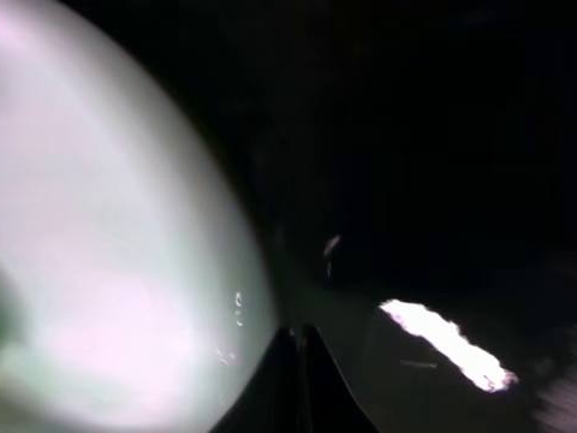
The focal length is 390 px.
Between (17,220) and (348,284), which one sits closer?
(348,284)

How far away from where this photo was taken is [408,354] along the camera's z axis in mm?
110

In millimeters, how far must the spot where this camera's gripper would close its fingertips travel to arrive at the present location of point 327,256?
29

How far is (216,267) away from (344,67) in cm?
7.2

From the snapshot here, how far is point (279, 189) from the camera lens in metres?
0.108

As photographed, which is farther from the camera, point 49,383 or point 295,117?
point 49,383

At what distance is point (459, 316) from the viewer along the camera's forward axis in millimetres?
101

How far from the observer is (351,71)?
9.1 centimetres

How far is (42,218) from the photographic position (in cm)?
14.3

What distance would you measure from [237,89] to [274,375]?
0.071 m

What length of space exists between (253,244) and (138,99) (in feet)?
0.182

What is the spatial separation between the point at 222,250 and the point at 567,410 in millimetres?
104

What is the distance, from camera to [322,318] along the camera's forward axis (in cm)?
11.5

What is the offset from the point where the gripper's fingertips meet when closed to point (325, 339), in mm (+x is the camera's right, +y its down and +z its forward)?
(11, 2, 22)

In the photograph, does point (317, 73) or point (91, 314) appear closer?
point (317, 73)

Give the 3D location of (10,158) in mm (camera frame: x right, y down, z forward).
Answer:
(-99, -21, 139)

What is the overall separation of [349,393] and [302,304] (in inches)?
2.12

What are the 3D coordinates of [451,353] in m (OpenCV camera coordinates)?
(0.044, 0.037, 0.105)

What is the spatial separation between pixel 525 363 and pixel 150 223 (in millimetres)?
117

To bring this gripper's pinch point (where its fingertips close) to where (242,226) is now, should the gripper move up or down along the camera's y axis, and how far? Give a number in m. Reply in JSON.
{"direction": "up", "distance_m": 0.031}

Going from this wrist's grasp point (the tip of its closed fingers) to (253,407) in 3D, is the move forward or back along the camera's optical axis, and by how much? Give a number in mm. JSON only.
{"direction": "back", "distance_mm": 36}

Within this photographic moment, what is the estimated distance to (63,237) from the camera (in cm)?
14.3

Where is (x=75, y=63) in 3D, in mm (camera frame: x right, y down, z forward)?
(-66, -47, 120)

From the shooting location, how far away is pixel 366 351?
0.373ft

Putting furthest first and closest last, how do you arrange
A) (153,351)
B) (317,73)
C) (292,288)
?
(153,351)
(292,288)
(317,73)

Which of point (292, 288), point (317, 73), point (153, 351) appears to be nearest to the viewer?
point (317, 73)

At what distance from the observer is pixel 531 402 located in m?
0.102
